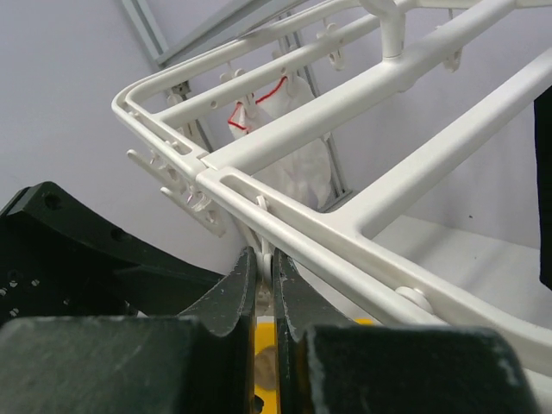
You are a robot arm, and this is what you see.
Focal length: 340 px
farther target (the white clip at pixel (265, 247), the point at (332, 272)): The white clip at pixel (265, 247).
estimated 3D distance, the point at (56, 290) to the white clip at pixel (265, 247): 0.10 m.
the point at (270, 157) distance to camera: 0.19 m.
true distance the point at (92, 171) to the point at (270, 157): 0.52 m.
